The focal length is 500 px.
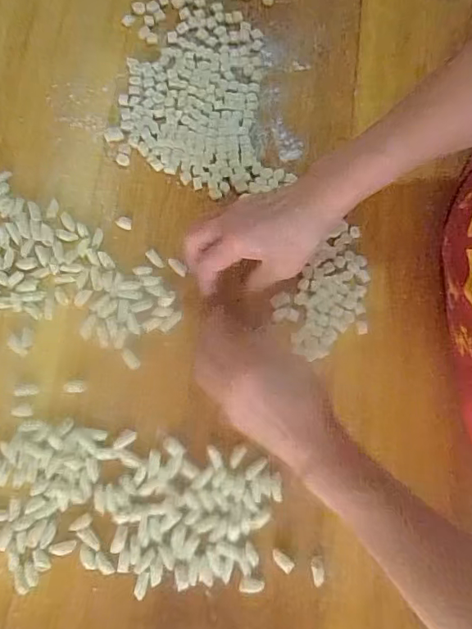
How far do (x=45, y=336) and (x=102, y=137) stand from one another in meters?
0.205

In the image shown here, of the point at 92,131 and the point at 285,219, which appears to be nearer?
the point at 285,219

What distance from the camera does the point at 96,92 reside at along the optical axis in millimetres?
492

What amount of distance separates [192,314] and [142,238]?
8.9cm

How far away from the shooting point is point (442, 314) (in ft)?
1.605

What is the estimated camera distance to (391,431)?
1.579 ft

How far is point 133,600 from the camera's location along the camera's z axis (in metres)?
0.454

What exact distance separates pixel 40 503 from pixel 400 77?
0.548m

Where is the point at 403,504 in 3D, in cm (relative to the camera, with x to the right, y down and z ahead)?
(10.8, 11.8, 36.1)

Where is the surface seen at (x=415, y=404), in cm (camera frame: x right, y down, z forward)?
(16.0, 7.3, 48.2)

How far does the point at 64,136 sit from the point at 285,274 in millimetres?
269

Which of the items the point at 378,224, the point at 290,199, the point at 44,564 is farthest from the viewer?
the point at 378,224

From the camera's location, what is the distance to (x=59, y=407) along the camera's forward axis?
0.458 m

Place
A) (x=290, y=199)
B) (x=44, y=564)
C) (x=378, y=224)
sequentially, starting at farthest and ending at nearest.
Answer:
(x=378, y=224), (x=44, y=564), (x=290, y=199)

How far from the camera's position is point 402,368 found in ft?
1.591

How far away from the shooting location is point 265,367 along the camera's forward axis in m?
0.410

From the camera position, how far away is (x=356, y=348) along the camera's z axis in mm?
486

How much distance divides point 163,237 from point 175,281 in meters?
0.046

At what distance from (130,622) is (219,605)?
0.074 meters

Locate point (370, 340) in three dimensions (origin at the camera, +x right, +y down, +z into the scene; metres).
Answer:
(0.124, 0.017, 0.487)

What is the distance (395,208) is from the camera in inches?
19.13

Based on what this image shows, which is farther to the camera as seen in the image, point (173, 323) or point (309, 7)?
point (309, 7)
